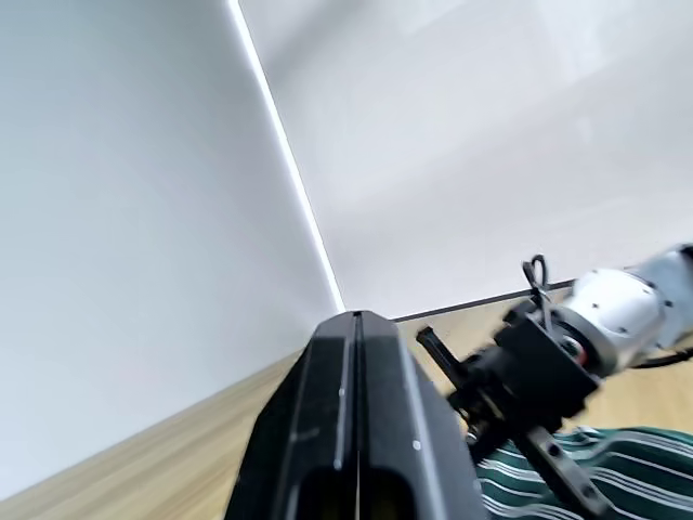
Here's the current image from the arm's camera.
* **the striped shirt located at (616, 478) z-depth (cm):** 23
* **Distance (the striped shirt located at (616, 478), pixel (576, 260)) (cm):** 70
* **lens-to-pixel (556, 238) distance (cm):** 82
* **pixel (678, 444) compared to pixel (34, 102), nearer:** pixel (678, 444)
* **pixel (576, 260) camera range (cm):** 81
* **pixel (675, 59) depth (cm):** 63
